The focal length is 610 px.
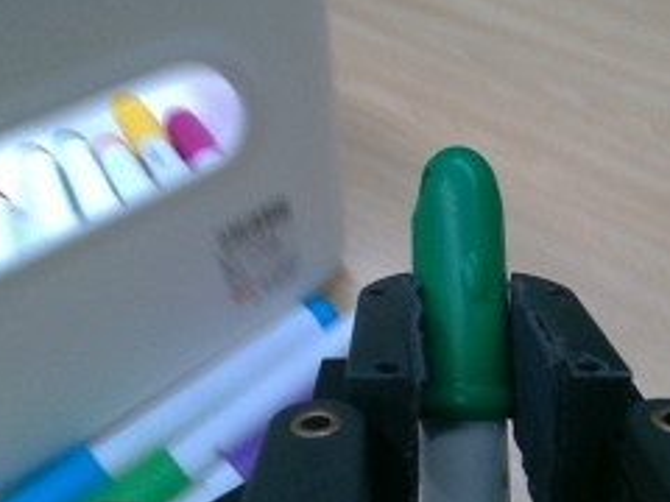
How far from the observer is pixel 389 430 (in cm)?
7.2

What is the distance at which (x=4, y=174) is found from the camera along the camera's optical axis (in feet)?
0.940

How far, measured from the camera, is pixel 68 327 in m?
0.162

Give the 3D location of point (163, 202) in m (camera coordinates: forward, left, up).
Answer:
(0.157, 0.042, 0.012)

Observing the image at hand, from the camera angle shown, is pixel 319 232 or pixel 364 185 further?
pixel 364 185

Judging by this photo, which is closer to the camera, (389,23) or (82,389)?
(82,389)

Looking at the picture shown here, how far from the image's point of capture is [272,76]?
15.6 centimetres

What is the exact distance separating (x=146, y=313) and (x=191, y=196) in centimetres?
3.8

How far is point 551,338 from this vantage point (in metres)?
0.077

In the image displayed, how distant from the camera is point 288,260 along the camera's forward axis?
200 mm

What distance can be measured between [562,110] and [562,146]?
3.2cm

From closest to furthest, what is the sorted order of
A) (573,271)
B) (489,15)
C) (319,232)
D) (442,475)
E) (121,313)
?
(442,475) → (121,313) → (319,232) → (573,271) → (489,15)

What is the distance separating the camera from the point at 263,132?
164mm

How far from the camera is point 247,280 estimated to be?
193 mm

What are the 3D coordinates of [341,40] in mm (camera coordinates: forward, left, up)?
(381, -6, 129)

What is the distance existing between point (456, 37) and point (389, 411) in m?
0.344

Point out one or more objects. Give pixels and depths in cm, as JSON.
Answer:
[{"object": "bin", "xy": [76, 32], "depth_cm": 12.2}, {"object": "marker", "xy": [459, 294], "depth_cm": 9.4}]

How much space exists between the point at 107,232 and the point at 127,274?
0.015 metres
